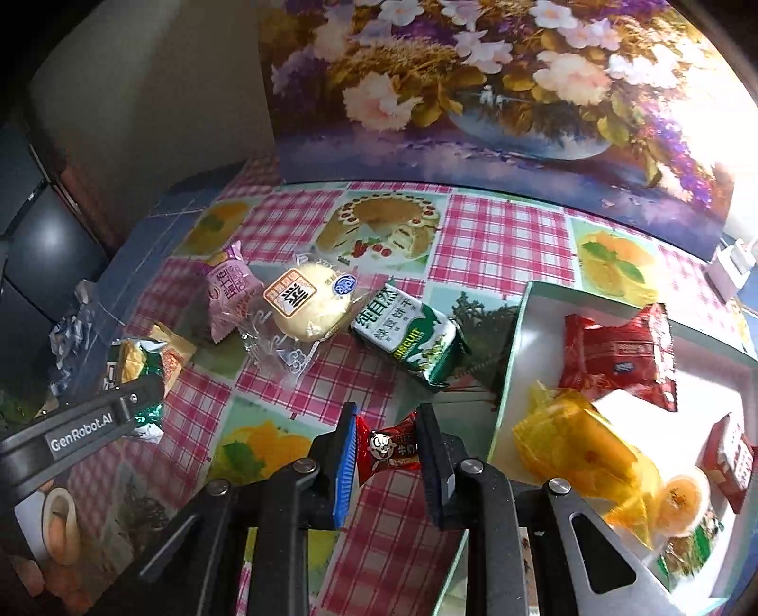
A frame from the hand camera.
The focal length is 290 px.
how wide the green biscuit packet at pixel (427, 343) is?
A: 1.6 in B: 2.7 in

A

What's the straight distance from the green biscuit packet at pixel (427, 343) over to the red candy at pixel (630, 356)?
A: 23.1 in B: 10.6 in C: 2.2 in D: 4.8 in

D

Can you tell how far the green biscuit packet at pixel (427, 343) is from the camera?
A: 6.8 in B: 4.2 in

A

